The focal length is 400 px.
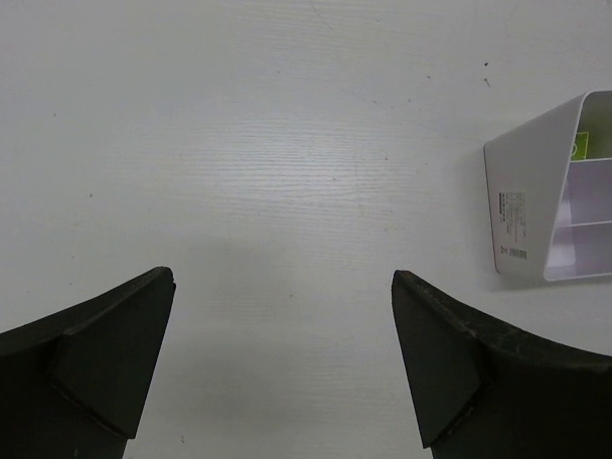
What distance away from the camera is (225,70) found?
1.293 feet

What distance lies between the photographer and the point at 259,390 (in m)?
0.386

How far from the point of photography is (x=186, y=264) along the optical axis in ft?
1.253

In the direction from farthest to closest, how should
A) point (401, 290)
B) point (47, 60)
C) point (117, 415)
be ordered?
point (47, 60)
point (401, 290)
point (117, 415)

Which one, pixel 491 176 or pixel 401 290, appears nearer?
pixel 401 290

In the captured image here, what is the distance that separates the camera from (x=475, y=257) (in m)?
0.417

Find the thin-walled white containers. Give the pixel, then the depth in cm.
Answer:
(544, 190), 33.3 cm

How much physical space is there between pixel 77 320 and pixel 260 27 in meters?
0.384

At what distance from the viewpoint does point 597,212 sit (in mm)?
407

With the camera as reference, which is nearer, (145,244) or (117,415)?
(117,415)

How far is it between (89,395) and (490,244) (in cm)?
41.1

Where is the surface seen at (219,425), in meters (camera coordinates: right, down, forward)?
(-0.084, 0.192, 0.380)

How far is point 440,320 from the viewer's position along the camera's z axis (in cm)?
9.9

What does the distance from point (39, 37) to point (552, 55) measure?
1.743 feet

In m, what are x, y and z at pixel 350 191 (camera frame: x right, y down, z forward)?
(0.045, -0.038, 0.404)

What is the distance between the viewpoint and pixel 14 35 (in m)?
0.373

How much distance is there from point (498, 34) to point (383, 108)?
155 mm

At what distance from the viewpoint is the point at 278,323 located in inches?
15.36
